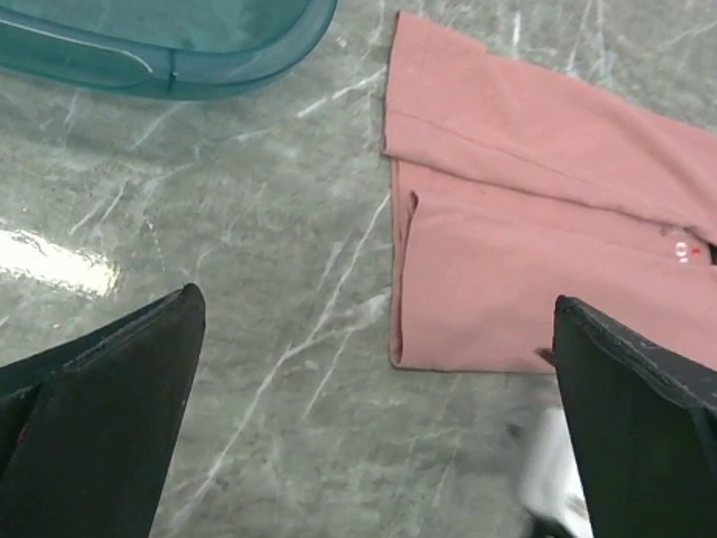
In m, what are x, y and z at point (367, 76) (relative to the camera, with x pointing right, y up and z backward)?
(0.007, 0.132, -0.412)

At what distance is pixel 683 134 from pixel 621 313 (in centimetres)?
20.5

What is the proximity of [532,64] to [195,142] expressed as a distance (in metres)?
0.286

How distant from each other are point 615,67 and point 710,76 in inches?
5.73

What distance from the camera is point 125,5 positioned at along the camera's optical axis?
348mm

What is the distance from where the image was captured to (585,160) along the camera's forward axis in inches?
19.06

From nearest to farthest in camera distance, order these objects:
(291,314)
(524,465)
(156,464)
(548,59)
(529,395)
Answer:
(156,464) → (524,465) → (291,314) → (529,395) → (548,59)

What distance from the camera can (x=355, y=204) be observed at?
0.395 m

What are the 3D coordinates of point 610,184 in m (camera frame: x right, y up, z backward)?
(0.211, 0.071, -0.492)

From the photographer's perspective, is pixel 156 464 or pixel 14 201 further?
pixel 14 201

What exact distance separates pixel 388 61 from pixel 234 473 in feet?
0.928

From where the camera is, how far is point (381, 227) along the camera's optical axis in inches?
15.75

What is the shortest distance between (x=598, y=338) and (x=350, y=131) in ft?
1.014

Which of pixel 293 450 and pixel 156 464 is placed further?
pixel 293 450

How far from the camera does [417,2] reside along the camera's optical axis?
441 mm

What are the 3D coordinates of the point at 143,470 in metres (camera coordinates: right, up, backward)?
(-0.041, -0.039, -0.122)

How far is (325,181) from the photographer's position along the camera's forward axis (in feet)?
1.271

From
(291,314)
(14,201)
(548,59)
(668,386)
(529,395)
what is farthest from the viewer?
(548,59)

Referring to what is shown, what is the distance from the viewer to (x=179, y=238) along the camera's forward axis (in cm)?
34.5

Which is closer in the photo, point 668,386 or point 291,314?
point 668,386

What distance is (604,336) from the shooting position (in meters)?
0.112

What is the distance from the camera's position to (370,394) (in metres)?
0.381

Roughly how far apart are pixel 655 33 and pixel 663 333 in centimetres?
29.6
